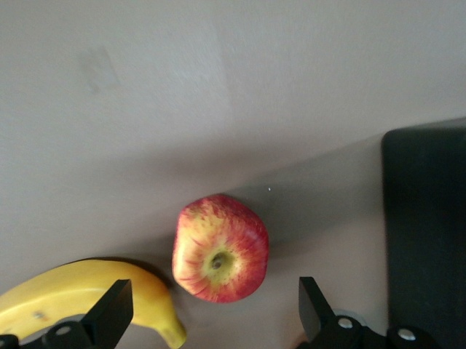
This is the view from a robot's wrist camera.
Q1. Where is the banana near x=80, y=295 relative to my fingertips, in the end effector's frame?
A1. Left: 105mm, then down: 29mm, then forward: 41mm.

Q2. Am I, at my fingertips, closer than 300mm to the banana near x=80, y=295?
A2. Yes.

